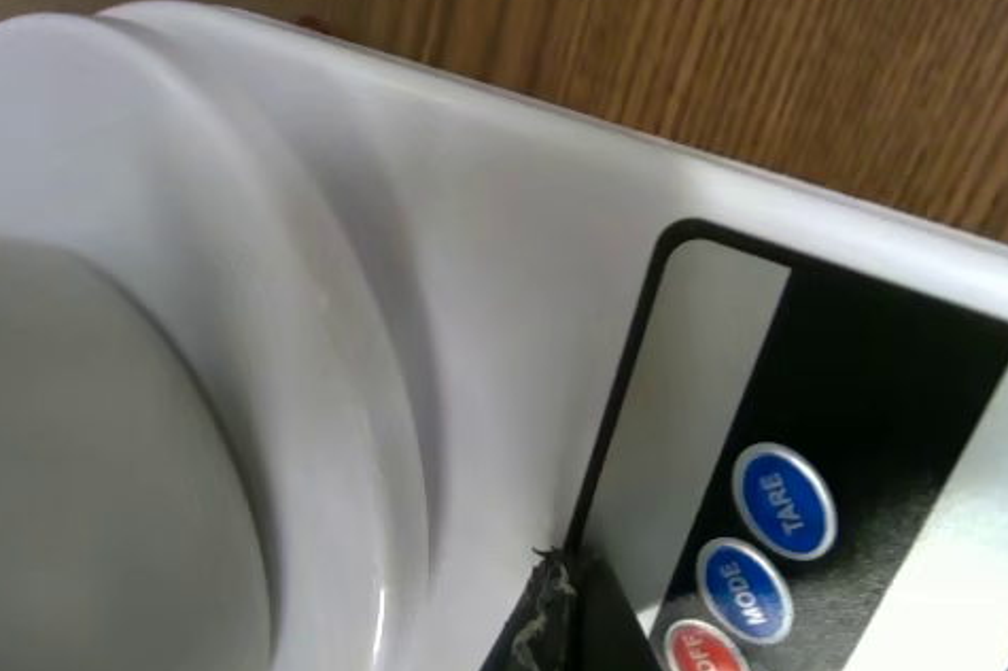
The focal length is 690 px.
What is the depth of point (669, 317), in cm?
8.2
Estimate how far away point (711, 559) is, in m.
0.088
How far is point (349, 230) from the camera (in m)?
0.097
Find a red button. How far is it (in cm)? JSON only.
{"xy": [707, 665], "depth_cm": 9.3}
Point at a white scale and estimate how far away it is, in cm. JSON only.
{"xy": [378, 230], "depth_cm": 9.8}
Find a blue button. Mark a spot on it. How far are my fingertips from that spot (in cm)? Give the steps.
Where the fingertips would meet: pixel (582, 595), depth ≈ 9.5 cm
Blue button: pixel (784, 497), depth ≈ 8.2 cm
Forward = object depth − fingertip depth = 8.2 − 9.5 = -1.3 cm
Right of the fingertips ≈ 2.4 cm
Down from the fingertips ≈ -1.6 cm
Distance = √(forward² + right² + down²) = √((-1.3)² + 2.4² + (-1.6)²) = 3.2 cm
